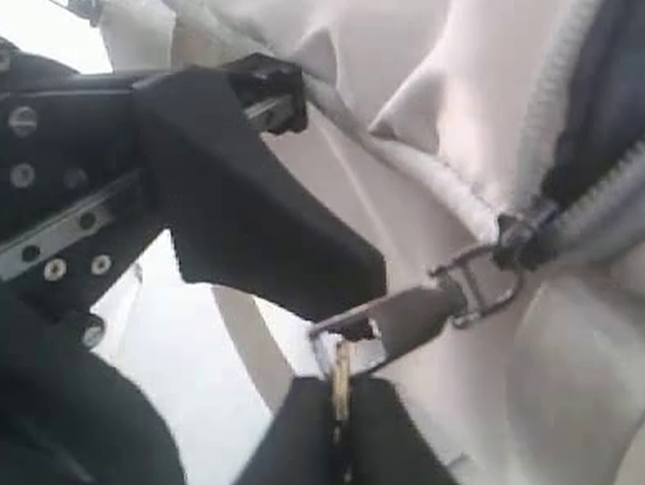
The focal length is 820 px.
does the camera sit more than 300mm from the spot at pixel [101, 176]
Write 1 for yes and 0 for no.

0

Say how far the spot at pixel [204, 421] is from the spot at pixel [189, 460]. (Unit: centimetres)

2.0cm.

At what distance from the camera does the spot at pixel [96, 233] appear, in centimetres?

18.1cm.

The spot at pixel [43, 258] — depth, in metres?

0.173m.

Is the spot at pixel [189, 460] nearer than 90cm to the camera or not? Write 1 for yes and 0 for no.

1

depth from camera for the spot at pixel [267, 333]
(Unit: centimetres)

37.6cm.

